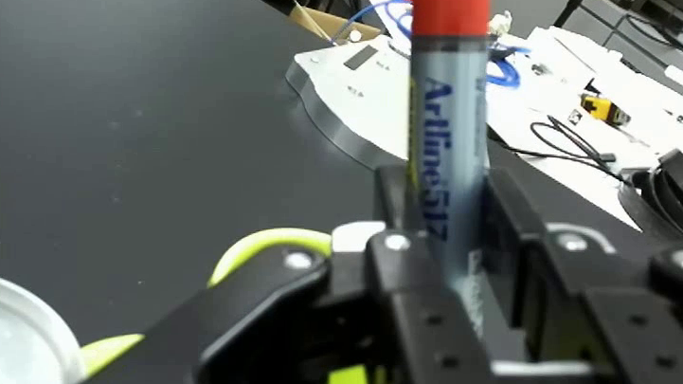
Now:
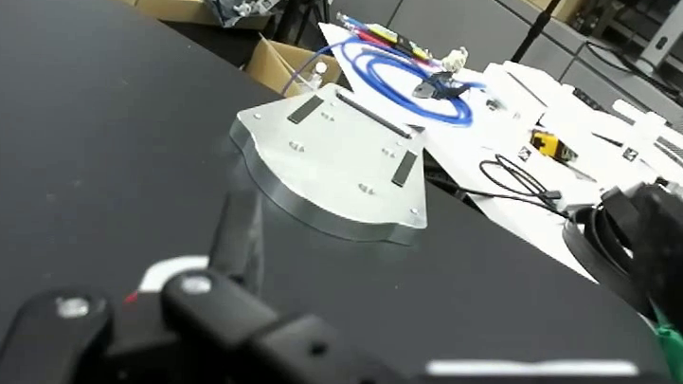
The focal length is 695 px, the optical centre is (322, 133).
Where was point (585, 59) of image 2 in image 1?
[625, 32]
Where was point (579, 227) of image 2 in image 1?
[636, 190]
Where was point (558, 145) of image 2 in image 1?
[610, 108]
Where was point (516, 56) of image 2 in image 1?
[557, 25]
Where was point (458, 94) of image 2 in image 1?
[503, 57]
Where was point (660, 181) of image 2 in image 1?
out of view
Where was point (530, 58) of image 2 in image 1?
[570, 28]
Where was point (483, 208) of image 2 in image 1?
[537, 166]
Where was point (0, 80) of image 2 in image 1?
[56, 10]
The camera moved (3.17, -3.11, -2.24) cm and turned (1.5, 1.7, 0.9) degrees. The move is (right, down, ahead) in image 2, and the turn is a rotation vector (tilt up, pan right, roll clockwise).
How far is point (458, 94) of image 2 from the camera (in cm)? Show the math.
In image 1: (503, 57)
Lens distortion: small
Without the rotation = (503, 57) rotated by (-1.5, -1.7, -0.9) degrees = (480, 73)
Disparity in x = 480 - 458 = 22 px
Pixels from centre = 480 - 322 = 158 px
Depth = (focal length × move right - pixels from centre × move ahead) / disparity = (695 × 3.17 - 158 × (-2.24)) / 22 = (2203.15 - (-353.92)) / 22 = 2557.07 / 22 = 116.2 cm
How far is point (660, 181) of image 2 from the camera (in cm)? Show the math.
In image 1: out of view, so can't triangulate
Depth ≈ 107.8 cm
